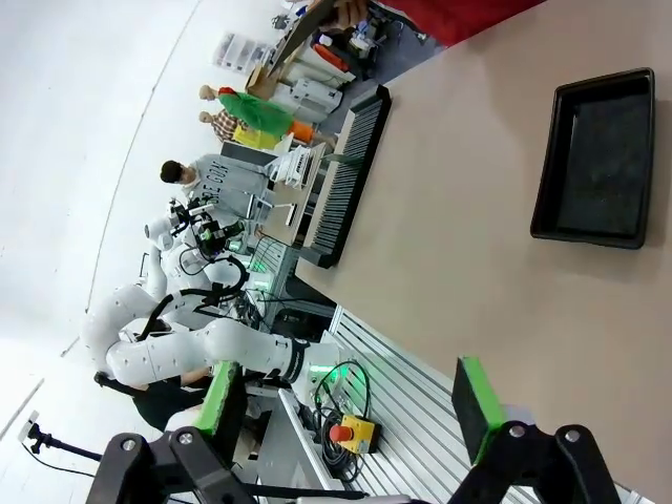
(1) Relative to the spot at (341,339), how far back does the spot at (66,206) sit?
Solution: 3.17 m, approximately.
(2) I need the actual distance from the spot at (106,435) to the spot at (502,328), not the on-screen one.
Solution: 3.65 m or so.
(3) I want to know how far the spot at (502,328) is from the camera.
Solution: About 0.40 m.
